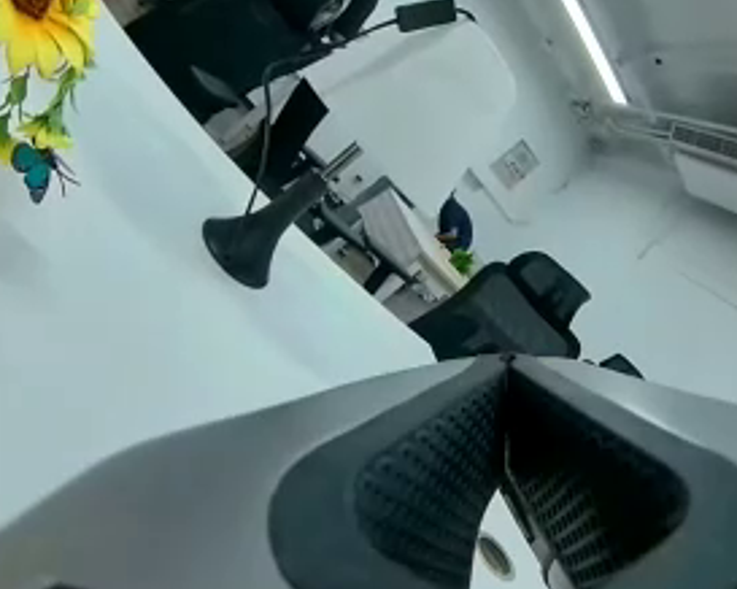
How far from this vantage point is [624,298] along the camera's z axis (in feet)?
10.473

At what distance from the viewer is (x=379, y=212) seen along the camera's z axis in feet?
8.394

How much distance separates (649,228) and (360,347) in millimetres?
3805

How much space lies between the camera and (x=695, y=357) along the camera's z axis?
2531 mm

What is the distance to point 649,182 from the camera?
11.512 ft

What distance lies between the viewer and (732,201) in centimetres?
240.8

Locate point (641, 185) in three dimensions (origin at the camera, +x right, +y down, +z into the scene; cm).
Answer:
(285.2, -102.9, 358.0)

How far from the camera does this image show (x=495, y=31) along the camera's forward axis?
3.559 m

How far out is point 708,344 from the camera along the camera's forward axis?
249.1 centimetres

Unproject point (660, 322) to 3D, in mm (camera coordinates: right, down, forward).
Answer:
(2291, 375, 2854)

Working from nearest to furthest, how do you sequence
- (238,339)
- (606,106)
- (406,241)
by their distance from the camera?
1. (238,339)
2. (406,241)
3. (606,106)

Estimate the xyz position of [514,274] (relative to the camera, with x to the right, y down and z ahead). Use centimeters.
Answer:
(53.3, -5.8, 148.1)

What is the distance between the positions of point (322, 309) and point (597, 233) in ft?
12.885

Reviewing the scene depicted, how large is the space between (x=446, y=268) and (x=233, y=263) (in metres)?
1.632

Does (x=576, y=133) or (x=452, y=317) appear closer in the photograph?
(x=452, y=317)

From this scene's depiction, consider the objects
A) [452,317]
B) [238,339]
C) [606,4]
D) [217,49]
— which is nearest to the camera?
[238,339]

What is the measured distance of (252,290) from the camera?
49.5cm

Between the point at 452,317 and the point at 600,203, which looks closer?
the point at 452,317

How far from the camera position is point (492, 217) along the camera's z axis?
178.50 inches

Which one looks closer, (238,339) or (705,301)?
(238,339)

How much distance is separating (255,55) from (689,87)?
144.11 inches

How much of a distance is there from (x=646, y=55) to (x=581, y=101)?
3.362ft

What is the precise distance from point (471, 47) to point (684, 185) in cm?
380.4
